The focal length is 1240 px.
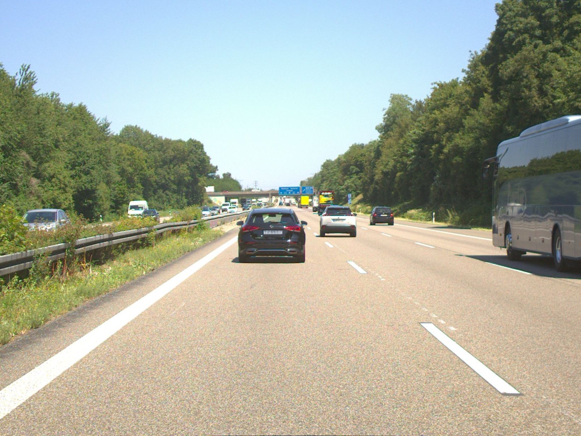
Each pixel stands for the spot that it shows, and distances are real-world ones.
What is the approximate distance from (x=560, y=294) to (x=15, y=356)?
11.8m

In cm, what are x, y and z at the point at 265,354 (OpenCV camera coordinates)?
(-26, 139, 1277)

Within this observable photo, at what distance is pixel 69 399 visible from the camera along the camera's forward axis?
9857 mm

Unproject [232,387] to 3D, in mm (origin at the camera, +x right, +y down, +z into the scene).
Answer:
(-494, 1426, 10529)

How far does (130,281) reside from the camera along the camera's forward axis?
78.5 feet

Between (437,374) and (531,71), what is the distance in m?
69.8

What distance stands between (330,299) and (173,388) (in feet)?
32.0

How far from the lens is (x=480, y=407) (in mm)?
9381

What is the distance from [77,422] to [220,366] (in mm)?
3079

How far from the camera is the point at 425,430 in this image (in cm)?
846

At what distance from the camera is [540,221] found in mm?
32104

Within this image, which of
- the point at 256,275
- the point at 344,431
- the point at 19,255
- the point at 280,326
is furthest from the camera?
the point at 256,275

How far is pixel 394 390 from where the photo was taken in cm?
1028

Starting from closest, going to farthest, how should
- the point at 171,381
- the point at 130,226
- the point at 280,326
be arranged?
the point at 171,381 → the point at 280,326 → the point at 130,226

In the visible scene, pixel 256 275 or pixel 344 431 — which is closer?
pixel 344 431

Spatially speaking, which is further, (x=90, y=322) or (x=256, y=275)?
(x=256, y=275)

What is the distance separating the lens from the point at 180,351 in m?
13.0

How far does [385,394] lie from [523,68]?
232 feet

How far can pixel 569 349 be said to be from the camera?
1328cm

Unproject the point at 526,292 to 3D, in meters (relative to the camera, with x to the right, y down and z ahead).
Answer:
(4.11, 1.29, 21.67)

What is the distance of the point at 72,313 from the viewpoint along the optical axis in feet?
56.6

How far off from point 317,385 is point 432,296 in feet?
33.7

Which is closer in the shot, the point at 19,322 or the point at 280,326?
the point at 19,322
